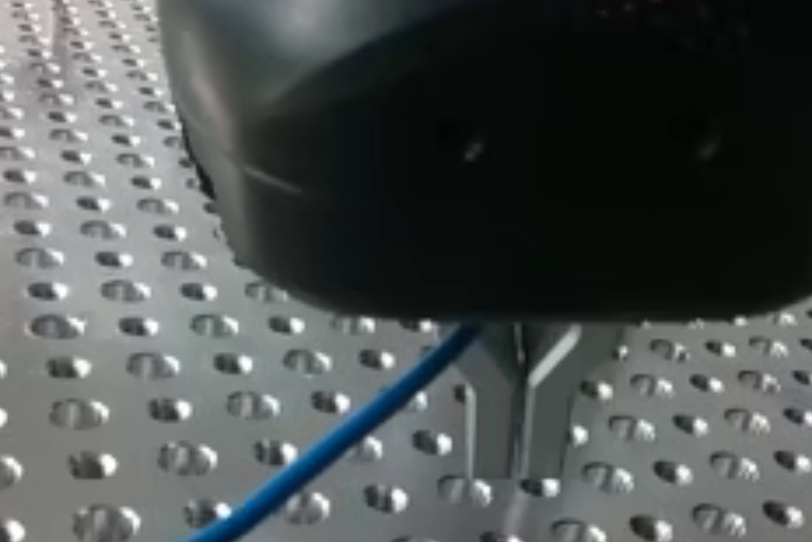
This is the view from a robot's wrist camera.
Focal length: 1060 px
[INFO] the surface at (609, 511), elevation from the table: 0mm
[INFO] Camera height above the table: 99mm
